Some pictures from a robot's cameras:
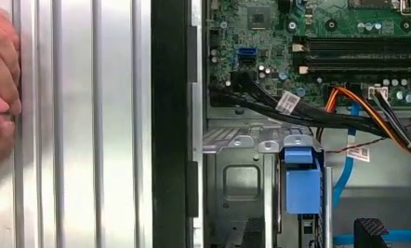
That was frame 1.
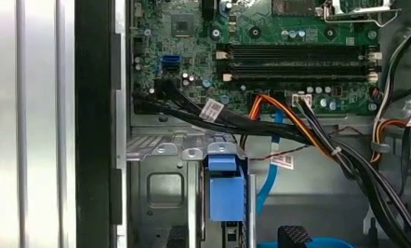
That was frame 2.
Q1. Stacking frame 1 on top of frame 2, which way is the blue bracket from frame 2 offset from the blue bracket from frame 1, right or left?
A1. Left.

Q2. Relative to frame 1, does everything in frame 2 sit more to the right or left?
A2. Left.

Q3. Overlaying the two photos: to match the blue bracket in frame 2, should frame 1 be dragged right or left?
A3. Left.

